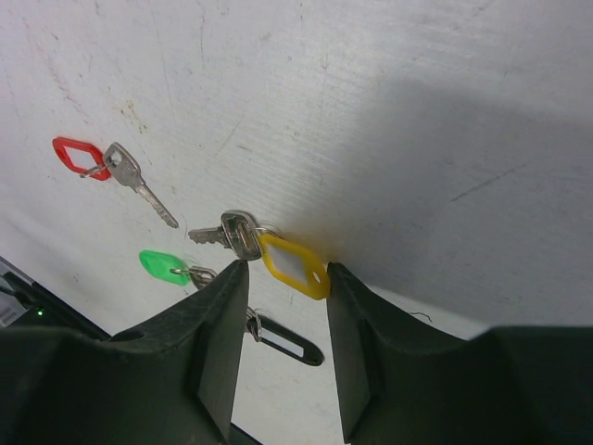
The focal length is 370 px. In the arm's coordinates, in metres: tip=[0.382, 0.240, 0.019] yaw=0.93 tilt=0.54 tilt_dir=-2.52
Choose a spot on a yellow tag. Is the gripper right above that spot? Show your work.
Yellow tag: at (291, 263)
Going straight down, the gripper lands at: (296, 255)
Offset right in the image: about -0.002 m
Offset up in the image: about -0.007 m
Image right, in the arm's axes = (cos(yaw), sin(yaw)) = (cos(0.93), sin(0.93)) = (0.598, 0.802)
Image up, in the arm's axes = (-sin(yaw), cos(yaw)) = (-0.802, 0.598)
Move = offset right * image right + offset up * image up = -0.002 * (0.598, 0.802) + (-0.007) * (-0.802, 0.598) = (0.004, -0.006) m
Goal = tip + move = (0.382, 0.240) + (0.004, -0.006) = (0.386, 0.234) m
Length of the move = sqrt(0.004^2 + (-0.006)^2) = 0.007 m
Lined up (within 0.02 m)? 0.007 < 0.02, so yes
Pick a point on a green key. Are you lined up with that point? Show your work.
Green key: at (157, 263)
Going straight down, the gripper lands at: (296, 255)
Offset right in the image: about -0.104 m
Offset up in the image: about -0.064 m
Image right, in the arm's axes = (cos(yaw), sin(yaw)) = (cos(0.93), sin(0.93)) = (0.598, 0.802)
Image up, in the arm's axes = (-sin(yaw), cos(yaw)) = (-0.802, 0.598)
Move = offset right * image right + offset up * image up = -0.104 * (0.598, 0.802) + (-0.064) * (-0.802, 0.598) = (-0.011, -0.122) m
Goal = tip + move = (0.382, 0.240) + (-0.011, -0.122) = (0.371, 0.118) m
Length of the move = sqrt((-0.011)^2 + (-0.122)^2) = 0.122 m
Lined up (within 0.02 m)? 0.122 >= 0.02, so no
